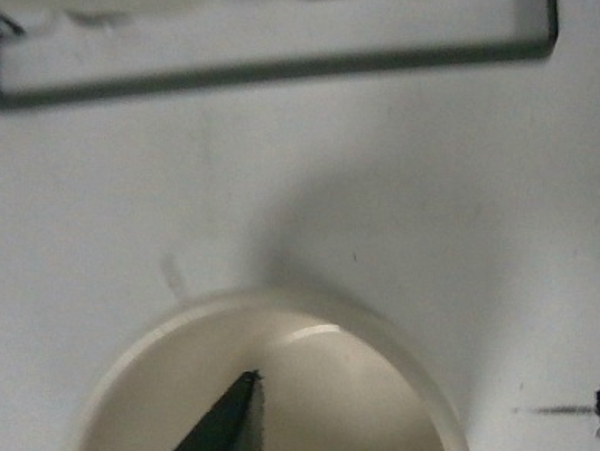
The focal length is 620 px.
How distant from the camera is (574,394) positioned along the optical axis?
196mm

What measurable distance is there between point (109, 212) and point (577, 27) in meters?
0.19

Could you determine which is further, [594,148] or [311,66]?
[311,66]

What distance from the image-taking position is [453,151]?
0.22 meters

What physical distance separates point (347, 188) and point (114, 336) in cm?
10.4

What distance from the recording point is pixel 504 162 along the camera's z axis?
21.1 cm

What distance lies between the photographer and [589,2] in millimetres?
211

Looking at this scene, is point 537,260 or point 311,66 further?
point 311,66

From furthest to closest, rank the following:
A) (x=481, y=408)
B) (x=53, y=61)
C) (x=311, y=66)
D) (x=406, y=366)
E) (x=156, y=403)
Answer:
1. (x=53, y=61)
2. (x=311, y=66)
3. (x=481, y=408)
4. (x=156, y=403)
5. (x=406, y=366)

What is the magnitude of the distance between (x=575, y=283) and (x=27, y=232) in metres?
0.21

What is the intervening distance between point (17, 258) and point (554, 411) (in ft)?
0.69

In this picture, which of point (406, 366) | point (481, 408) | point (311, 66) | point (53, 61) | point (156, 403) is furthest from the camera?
point (53, 61)

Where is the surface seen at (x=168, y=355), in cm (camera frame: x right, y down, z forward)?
(-3.2, 3.2, 15.2)

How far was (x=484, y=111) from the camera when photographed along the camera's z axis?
0.708ft

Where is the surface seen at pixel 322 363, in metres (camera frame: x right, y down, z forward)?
(0.008, 0.048, 0.216)

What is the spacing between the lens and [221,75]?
0.24 m

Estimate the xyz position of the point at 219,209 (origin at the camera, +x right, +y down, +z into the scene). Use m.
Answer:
(-0.029, -0.006, 0.235)

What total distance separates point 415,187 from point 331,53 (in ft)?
0.19

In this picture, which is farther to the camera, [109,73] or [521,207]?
[109,73]

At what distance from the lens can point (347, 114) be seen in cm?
22.8

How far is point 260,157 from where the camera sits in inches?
9.21

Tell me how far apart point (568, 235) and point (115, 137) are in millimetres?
174

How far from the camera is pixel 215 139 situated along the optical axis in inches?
9.43
